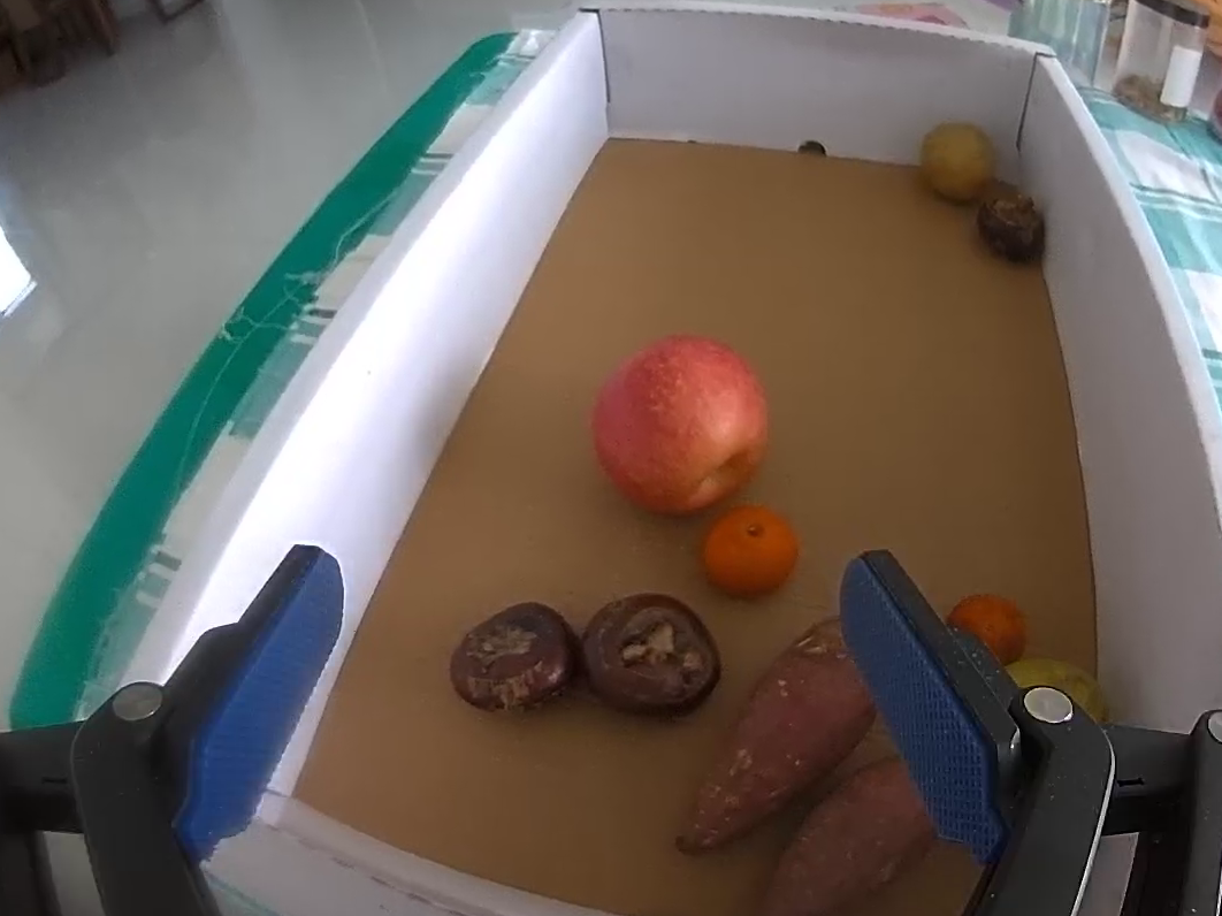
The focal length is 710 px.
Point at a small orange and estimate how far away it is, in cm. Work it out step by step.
Pixel: (751, 548)
Edge pixels: (715, 585), (783, 518)
Span in the image = √((783 − 715)² + (585 − 518)²) = 95 px
Physical span ≈ 3.4 cm
Depth = focal length × physical span ÷ span in the image = 710 × 3.4 ÷ 95 = 25.4 cm
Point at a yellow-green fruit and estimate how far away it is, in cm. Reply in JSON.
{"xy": [955, 153], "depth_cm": 37.1}
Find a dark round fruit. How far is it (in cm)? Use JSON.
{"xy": [649, 653], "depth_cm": 21.3}
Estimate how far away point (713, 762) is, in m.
0.209
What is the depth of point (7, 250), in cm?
178.7
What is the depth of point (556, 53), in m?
0.373
